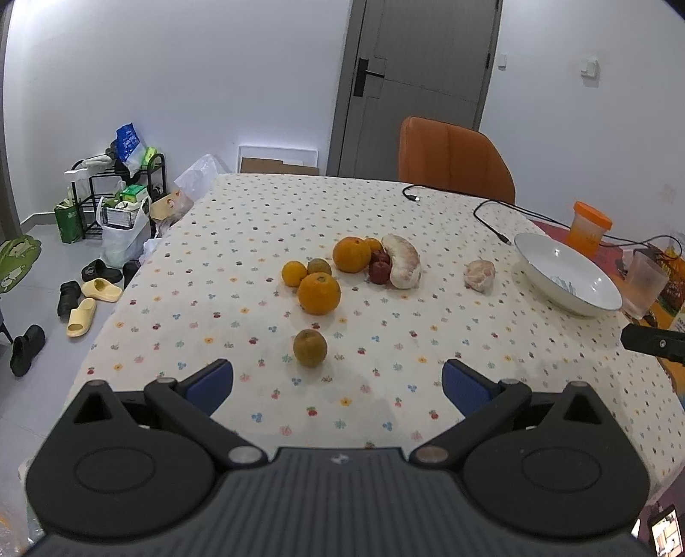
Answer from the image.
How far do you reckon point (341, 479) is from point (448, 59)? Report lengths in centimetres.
about 200 centimetres

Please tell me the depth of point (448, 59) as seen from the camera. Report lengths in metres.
about 1.41 metres

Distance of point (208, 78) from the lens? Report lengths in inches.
about 53 inches

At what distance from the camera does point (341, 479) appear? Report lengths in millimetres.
about 52 millimetres

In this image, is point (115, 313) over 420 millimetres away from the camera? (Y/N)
N

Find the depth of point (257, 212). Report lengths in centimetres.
about 45 centimetres

